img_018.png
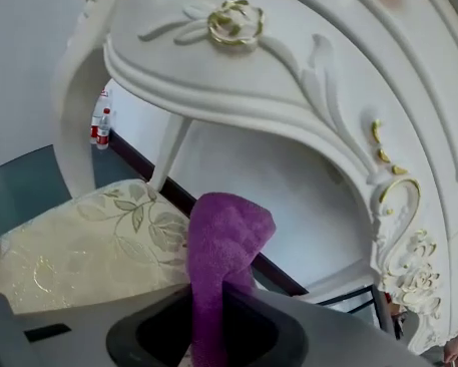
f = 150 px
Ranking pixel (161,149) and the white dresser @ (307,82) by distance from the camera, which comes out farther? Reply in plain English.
Of the two, pixel (161,149) and the white dresser @ (307,82), the farther is pixel (161,149).

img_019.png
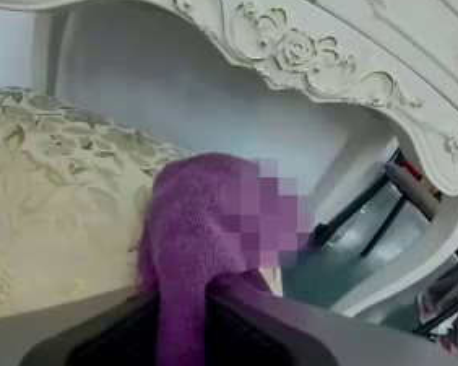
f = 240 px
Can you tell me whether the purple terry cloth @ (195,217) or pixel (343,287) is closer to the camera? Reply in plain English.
Looking at the purple terry cloth @ (195,217) and pixel (343,287), what sits nearer the lens is the purple terry cloth @ (195,217).

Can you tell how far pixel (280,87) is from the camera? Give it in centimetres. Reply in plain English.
Pixel (280,87) appears at a camera distance of 25 centimetres.

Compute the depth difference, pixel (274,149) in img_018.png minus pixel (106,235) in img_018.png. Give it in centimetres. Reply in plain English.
Along the optical axis, pixel (274,149) in img_018.png is offset behind pixel (106,235) in img_018.png by 42 centimetres.

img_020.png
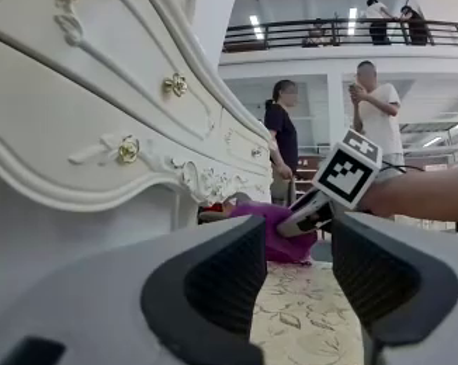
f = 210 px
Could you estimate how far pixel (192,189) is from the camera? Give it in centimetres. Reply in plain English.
The picture puts pixel (192,189) at a depth of 37 centimetres.

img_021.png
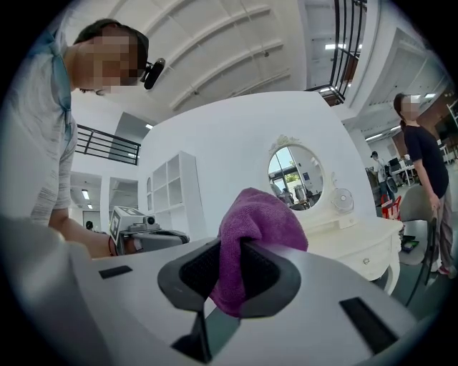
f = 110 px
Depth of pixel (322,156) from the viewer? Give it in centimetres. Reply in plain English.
The depth of pixel (322,156) is 72 centimetres.

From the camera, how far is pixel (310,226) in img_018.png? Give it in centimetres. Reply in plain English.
Pixel (310,226) in img_018.png appears at a camera distance of 56 centimetres.

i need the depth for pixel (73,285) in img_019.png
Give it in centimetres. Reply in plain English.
Along the camera's viewing axis, pixel (73,285) in img_019.png is 10 centimetres out.

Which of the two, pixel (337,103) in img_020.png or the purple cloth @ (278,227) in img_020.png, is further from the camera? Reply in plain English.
Given pixel (337,103) in img_020.png and the purple cloth @ (278,227) in img_020.png, the farther one from the lens is pixel (337,103) in img_020.png.

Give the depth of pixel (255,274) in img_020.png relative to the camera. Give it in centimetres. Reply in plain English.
The distance between the lens and pixel (255,274) in img_020.png is 12 centimetres.

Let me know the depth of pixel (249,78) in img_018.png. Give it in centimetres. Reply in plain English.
Seen from the camera, pixel (249,78) in img_018.png lies at a depth of 8 centimetres.

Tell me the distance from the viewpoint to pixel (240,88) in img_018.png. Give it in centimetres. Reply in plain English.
Pixel (240,88) in img_018.png has a depth from the camera of 8 centimetres.

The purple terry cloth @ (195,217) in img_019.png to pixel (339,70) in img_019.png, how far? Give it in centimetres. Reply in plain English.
The estimated distance from pixel (339,70) in img_019.png to the purple terry cloth @ (195,217) in img_019.png is 22 centimetres.

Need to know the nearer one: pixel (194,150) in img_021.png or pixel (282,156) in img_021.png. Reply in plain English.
Between pixel (194,150) in img_021.png and pixel (282,156) in img_021.png, the one that comes first in depth is pixel (282,156) in img_021.png.

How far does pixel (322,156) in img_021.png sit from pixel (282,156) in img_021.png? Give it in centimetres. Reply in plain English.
The distance of pixel (282,156) in img_021.png from pixel (322,156) in img_021.png is about 34 centimetres.

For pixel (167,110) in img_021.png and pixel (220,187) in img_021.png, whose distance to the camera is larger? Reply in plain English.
Between pixel (167,110) in img_021.png and pixel (220,187) in img_021.png, the object deeper in the scene is pixel (167,110) in img_021.png.

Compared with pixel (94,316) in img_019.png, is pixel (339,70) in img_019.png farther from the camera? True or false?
true

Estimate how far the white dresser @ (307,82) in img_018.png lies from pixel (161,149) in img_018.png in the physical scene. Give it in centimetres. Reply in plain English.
Measured in 3D, the distance from pixel (161,149) in img_018.png to the white dresser @ (307,82) in img_018.png is 53 centimetres.

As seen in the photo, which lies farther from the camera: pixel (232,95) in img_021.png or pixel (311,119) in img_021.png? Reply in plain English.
Of the pair pixel (232,95) in img_021.png and pixel (311,119) in img_021.png, the one farther out is pixel (232,95) in img_021.png.

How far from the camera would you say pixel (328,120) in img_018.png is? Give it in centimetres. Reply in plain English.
From where the picture was taken, pixel (328,120) in img_018.png is about 8 centimetres away.

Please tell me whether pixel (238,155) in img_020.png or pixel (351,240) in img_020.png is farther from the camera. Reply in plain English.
Of pixel (238,155) in img_020.png and pixel (351,240) in img_020.png, the one with the larger depth is pixel (238,155) in img_020.png.

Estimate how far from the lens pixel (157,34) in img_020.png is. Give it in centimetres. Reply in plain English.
The distance from the camera to pixel (157,34) in img_020.png comes out to 22 centimetres.

